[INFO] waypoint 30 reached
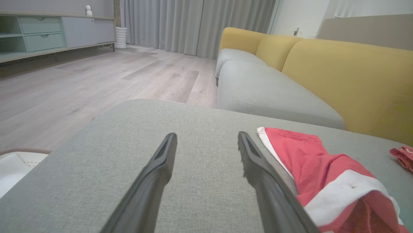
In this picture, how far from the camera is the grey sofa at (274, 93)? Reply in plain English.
The distance between the camera and the grey sofa at (274, 93) comes out to 764 millimeters.
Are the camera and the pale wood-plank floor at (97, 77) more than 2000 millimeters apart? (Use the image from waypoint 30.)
no
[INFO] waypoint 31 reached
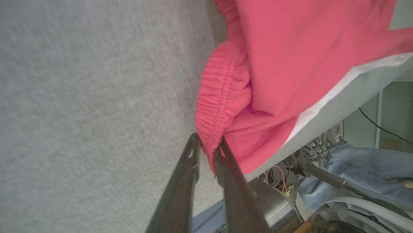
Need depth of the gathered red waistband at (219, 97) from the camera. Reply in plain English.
Seen from the camera, the gathered red waistband at (219, 97) lies at a depth of 85 millimeters.
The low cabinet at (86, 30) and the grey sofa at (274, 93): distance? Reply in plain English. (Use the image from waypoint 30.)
Straight-line distance, the low cabinet at (86, 30) to the grey sofa at (274, 93): 2446 millimeters.
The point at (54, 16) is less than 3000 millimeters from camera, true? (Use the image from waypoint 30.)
yes
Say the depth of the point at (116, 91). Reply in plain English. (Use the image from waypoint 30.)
From where the picture was taken, the point at (116, 91) is about 1338 millimeters away.
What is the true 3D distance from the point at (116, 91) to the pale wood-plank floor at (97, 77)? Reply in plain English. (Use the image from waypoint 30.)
The distance of the point at (116, 91) from the pale wood-plank floor at (97, 77) is about 426 millimeters.
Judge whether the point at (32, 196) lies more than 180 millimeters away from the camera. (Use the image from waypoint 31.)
no
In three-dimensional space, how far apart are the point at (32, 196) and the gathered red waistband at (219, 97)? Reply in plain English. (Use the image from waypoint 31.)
The real-world distance between the point at (32, 196) and the gathered red waistband at (219, 97) is approximately 123 millimeters.
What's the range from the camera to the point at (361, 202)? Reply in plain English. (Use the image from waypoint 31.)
The camera sees the point at (361, 202) at a depth of 238 millimeters.
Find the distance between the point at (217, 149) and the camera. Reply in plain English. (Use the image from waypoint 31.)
The distance between the lens and the point at (217, 149) is 90 millimeters.
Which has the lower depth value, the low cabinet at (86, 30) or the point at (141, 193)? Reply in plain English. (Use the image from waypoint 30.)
Between the low cabinet at (86, 30) and the point at (141, 193), the one more in the foreground is the point at (141, 193).
